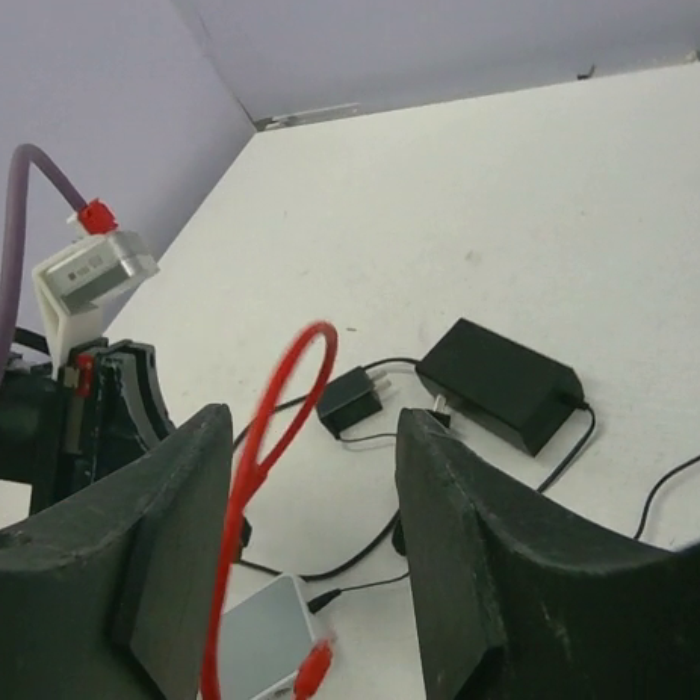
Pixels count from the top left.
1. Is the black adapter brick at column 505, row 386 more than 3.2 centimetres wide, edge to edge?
yep
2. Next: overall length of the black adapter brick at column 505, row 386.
10.9 centimetres
